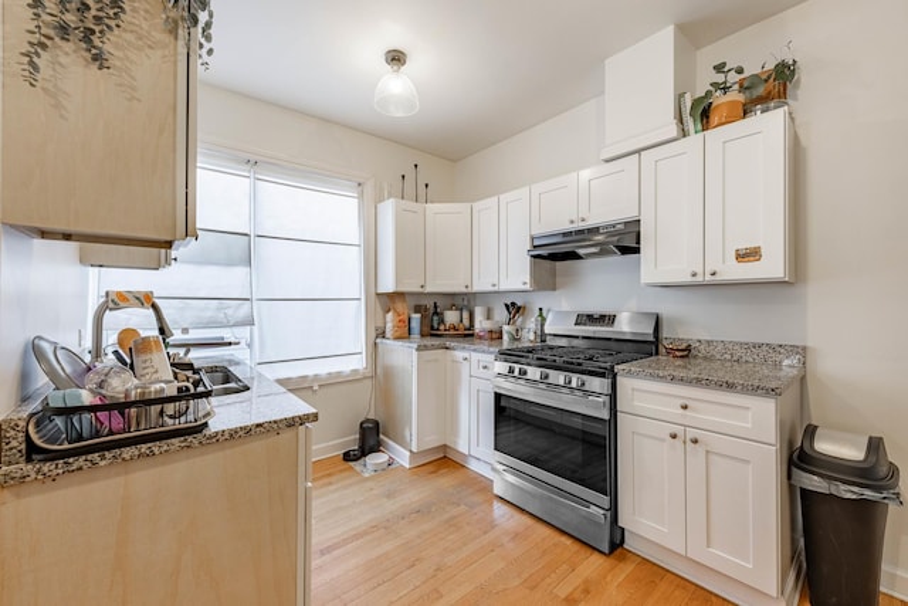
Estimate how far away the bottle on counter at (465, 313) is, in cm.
371.7
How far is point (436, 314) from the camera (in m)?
3.70
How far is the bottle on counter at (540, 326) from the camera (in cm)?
309.6
